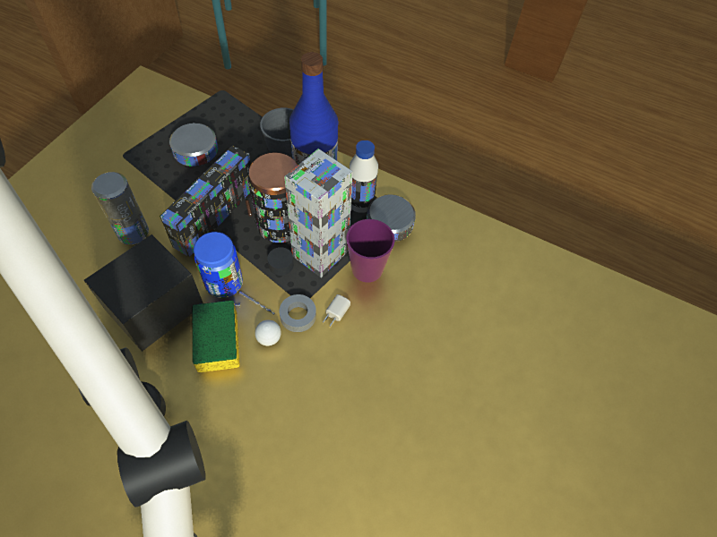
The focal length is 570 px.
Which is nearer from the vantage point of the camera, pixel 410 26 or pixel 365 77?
pixel 365 77

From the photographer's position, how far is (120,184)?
87.6cm

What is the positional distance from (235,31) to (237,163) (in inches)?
65.58

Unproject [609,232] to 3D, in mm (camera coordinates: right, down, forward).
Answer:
(842, -122, 1919)

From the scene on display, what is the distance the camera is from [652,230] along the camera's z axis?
6.337 ft

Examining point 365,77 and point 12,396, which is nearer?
point 12,396

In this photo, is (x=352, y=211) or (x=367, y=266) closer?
(x=367, y=266)

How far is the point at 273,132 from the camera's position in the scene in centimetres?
107.9

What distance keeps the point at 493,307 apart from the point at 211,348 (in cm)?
45.5

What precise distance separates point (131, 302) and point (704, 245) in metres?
1.843

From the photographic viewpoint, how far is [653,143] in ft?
7.050

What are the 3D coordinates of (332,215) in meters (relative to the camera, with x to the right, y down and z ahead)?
(-0.038, -0.079, 0.848)

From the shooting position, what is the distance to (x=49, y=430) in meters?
0.808

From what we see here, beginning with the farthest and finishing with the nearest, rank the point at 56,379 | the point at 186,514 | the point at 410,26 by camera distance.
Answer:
the point at 410,26
the point at 56,379
the point at 186,514

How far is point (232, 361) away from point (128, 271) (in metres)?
0.202

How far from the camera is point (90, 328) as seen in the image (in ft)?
1.525

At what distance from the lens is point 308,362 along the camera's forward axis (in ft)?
2.884

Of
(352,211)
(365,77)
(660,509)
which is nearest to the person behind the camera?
(660,509)

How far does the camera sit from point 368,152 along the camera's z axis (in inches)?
36.21

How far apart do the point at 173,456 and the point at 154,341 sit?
0.438 m

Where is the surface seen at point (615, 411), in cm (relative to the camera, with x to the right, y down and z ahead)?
(38.7, 21.5, 86.0)

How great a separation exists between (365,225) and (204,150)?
1.162ft

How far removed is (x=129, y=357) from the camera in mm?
713
